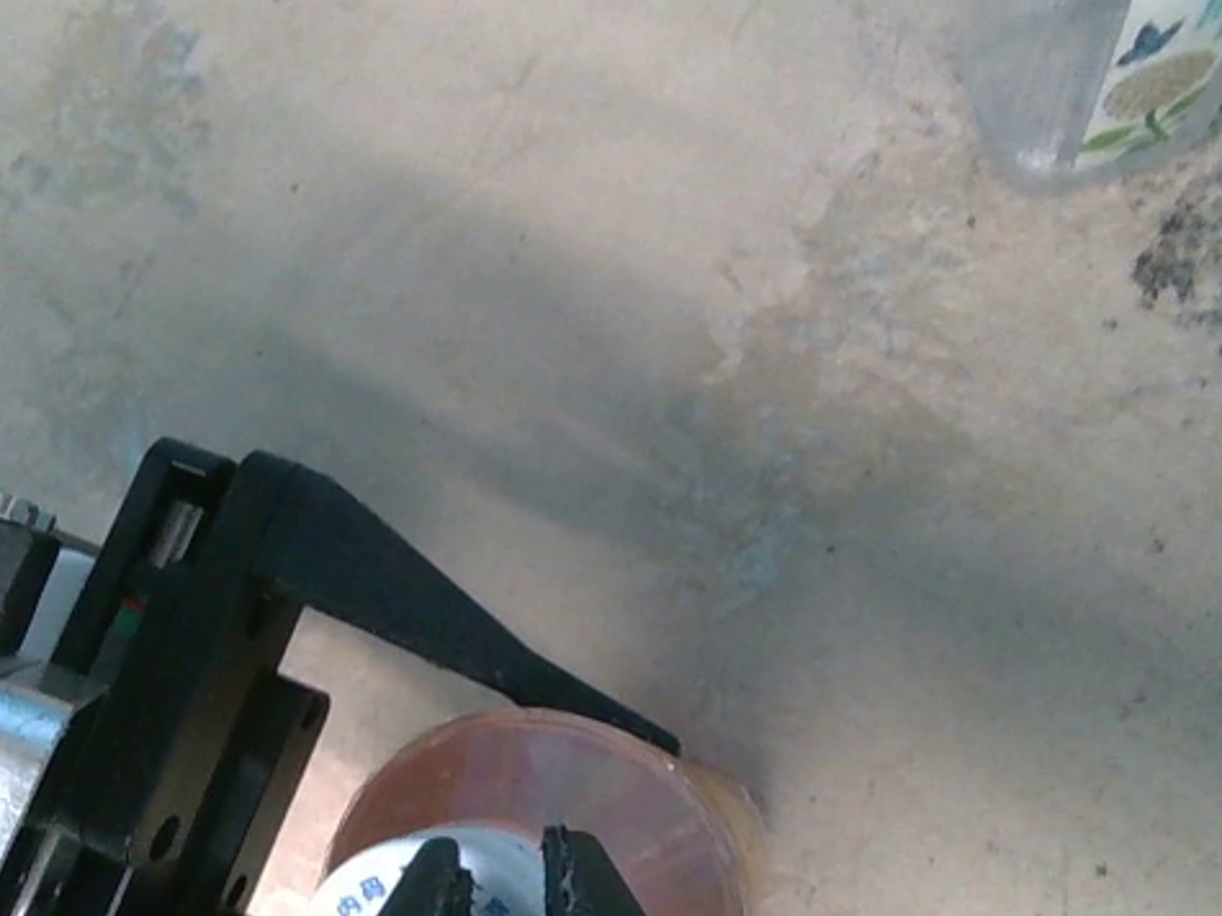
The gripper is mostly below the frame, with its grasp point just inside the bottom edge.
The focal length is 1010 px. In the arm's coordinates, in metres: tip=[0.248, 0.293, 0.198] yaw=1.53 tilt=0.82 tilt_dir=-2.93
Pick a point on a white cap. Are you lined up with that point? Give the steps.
White cap: at (505, 865)
Spot straight below the gripper: (512, 887)
Offset right in the image ≈ -0.001 m
Offset up in the image ≈ 0.002 m
Image right, in the arm's axes = (cos(yaw), sin(yaw)) = (cos(1.53), sin(1.53)) = (0.041, 0.999)
Image up, in the arm's axes = (-sin(yaw), cos(yaw)) = (-0.999, 0.041)
Move = offset right × image right + offset up × image up = -0.001 × (0.041, 0.999) + 0.002 × (-0.999, 0.041) = (-0.002, -0.001) m
New position = tip + move = (0.248, 0.293) + (-0.002, -0.001) = (0.246, 0.292) m
Distance to move = √((-0.002)² + (-0.001)²) = 0.002 m
Lined up (within 0.02 m)? 0.002 < 0.02, so yes
